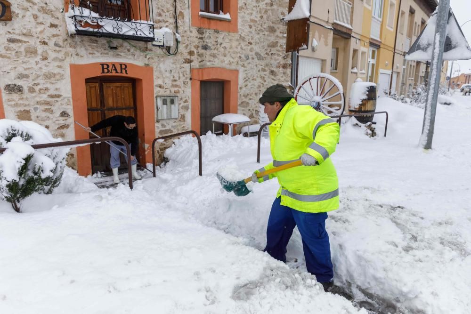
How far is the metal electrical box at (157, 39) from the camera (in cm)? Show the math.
Endpoints: (158, 29), (158, 46)
Actual size: about 31.8 cm
Apparent size = 46 - 29 = 17 px
Focal length: about 320 px
Depth = focal length * actual size / apparent size = 320 * 31.8 / 17 = 598.6 cm
